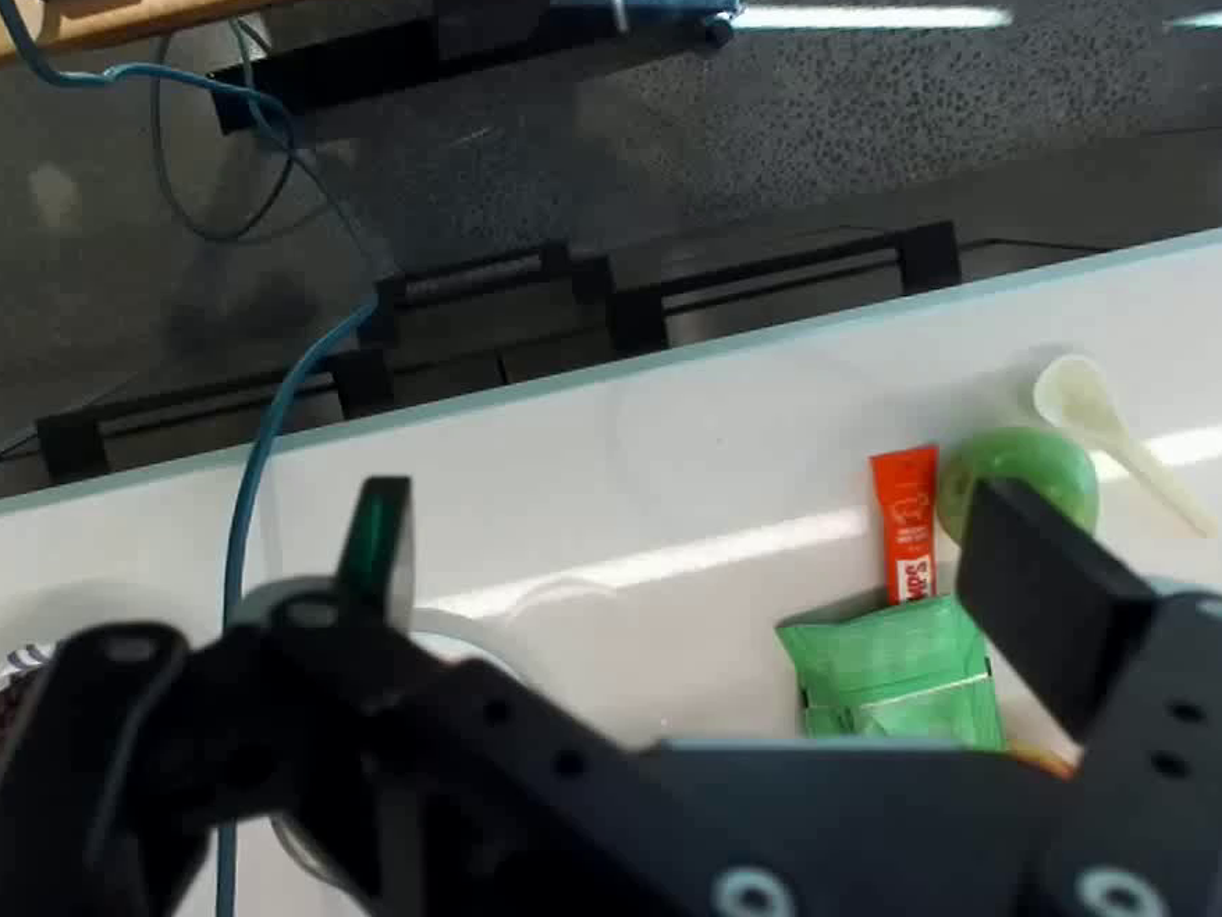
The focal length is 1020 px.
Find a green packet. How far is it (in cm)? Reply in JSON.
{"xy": [894, 668], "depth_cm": 52.4}
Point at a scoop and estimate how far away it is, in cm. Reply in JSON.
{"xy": [1073, 400], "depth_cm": 51.9}
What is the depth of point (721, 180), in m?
1.324
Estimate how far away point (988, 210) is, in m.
1.349
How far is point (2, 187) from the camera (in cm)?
128.6
